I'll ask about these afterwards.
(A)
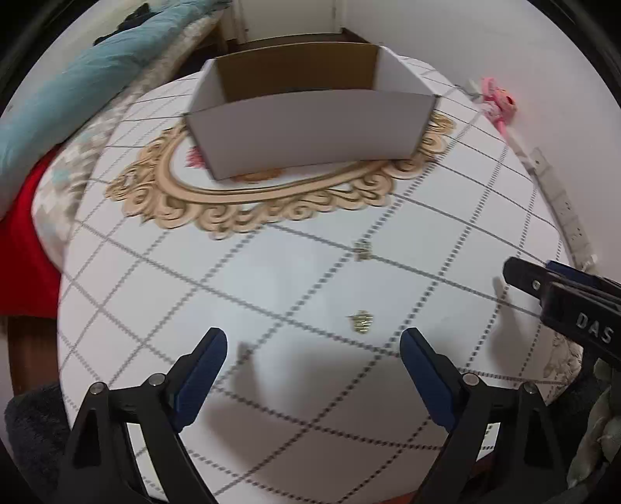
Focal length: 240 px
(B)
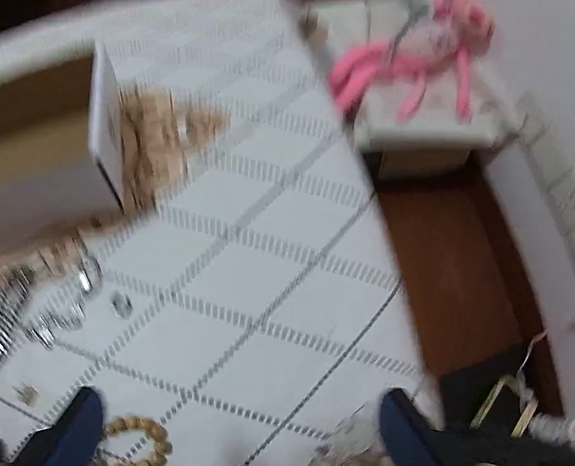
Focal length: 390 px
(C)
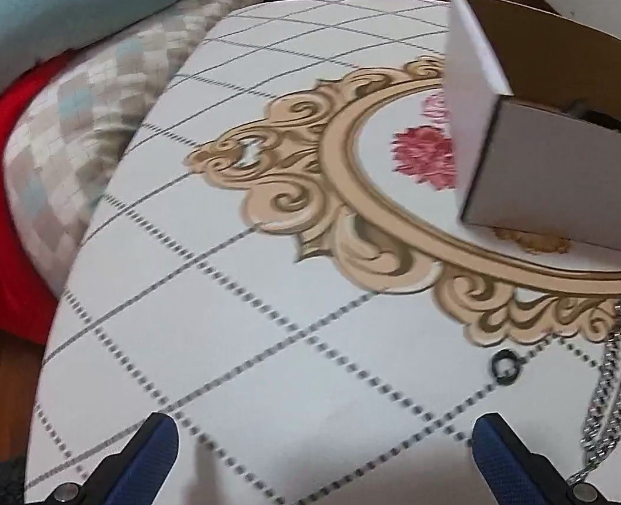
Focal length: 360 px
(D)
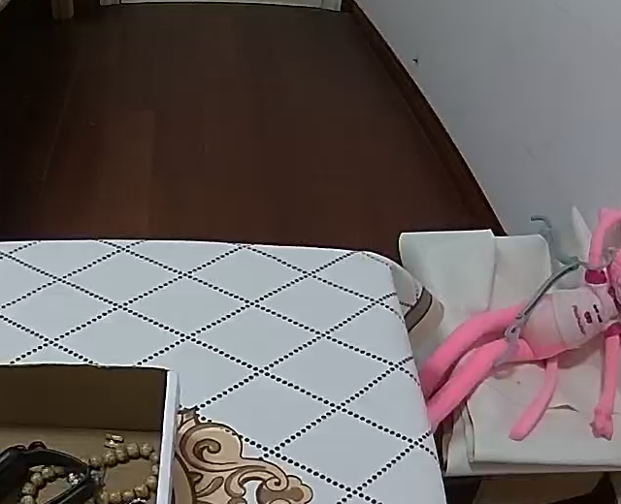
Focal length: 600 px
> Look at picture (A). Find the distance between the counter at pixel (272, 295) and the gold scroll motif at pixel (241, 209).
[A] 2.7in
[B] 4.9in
[A]
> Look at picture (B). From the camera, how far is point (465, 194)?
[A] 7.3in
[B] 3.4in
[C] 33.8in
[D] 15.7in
[C]
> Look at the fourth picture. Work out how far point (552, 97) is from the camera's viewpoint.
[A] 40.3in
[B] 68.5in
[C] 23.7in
[A]
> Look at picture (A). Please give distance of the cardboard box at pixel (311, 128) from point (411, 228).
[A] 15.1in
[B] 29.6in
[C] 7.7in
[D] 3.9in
[D]
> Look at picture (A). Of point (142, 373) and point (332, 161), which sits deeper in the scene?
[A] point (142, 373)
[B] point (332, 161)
[B]
